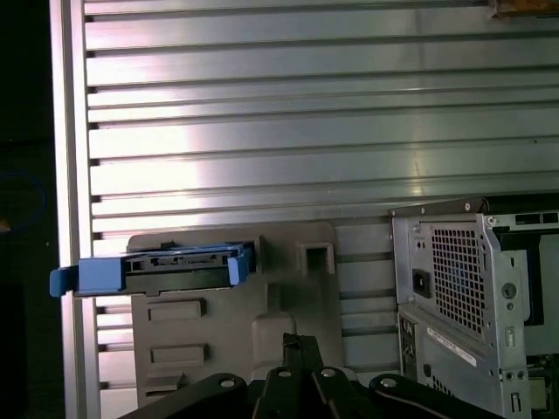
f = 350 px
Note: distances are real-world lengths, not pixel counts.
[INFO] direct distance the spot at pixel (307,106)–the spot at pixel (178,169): 16 cm
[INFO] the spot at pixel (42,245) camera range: 116 cm
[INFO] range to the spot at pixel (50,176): 117 cm
